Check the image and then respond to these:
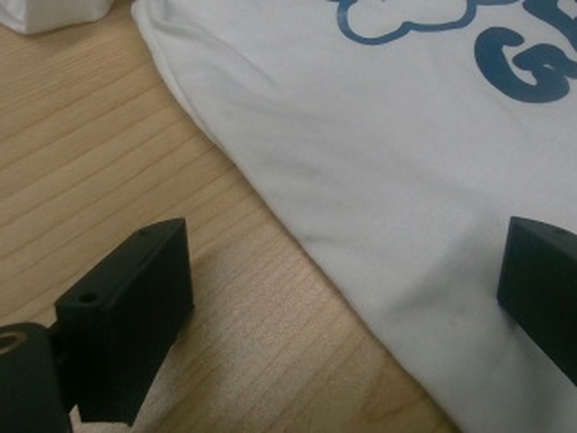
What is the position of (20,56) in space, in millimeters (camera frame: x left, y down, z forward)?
(97, -58, 145)

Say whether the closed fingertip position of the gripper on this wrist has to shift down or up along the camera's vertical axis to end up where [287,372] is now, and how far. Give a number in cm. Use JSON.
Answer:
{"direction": "down", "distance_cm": 3.0}

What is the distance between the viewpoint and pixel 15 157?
4.90 inches

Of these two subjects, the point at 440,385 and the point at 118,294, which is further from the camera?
the point at 440,385

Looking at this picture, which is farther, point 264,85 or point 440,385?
point 264,85

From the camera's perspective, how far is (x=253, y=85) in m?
0.134

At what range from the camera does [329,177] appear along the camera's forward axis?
0.117 metres

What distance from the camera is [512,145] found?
0.120 m

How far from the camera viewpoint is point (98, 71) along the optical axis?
0.140 metres

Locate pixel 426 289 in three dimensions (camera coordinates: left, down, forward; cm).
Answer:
(-3.6, 1.9, 10.1)

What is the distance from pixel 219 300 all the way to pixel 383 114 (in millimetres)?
78

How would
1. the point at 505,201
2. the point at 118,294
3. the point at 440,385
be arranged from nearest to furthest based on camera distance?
1. the point at 118,294
2. the point at 440,385
3. the point at 505,201

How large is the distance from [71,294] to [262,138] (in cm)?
7.7

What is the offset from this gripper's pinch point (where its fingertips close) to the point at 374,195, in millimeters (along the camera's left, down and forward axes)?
(-11, -14, 1)

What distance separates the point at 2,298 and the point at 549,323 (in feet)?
0.422

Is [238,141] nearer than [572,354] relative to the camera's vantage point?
No

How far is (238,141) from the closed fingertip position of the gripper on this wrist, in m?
0.044

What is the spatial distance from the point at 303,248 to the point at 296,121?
0.144 feet

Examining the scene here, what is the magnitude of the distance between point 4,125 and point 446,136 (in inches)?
5.64

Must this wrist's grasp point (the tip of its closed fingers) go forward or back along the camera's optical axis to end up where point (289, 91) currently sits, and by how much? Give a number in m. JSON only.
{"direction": "forward", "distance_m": 0.020}

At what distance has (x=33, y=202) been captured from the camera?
117 millimetres

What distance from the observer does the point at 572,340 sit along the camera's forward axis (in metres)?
0.069

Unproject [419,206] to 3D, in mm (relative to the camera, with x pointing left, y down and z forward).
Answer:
(-38, -3, 112)

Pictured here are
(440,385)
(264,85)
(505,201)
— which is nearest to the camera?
(440,385)

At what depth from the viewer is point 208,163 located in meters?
0.121

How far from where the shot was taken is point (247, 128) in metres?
0.126

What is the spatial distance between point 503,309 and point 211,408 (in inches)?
3.01
